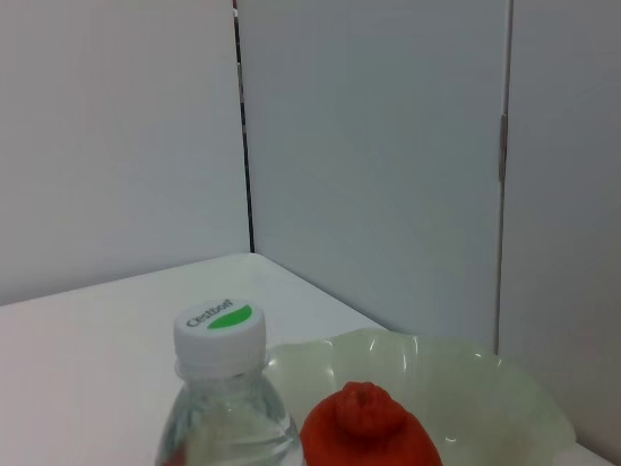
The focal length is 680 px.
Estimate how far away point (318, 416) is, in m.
0.406
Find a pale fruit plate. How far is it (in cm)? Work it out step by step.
Position in the image: (496, 424)
Opposite edges: (277, 346), (562, 448)
Size in pixels = sqrt((562 - 277)^2 + (448 - 346)^2) = 303 px
Physical size: about 20.1 cm
Depth = focal length * physical size / size in pixels = 680 * 20.1 / 303 = 45.1 cm
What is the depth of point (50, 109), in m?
0.681
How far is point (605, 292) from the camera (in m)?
0.434
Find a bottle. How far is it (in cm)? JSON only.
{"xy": [229, 430], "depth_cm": 24.0}
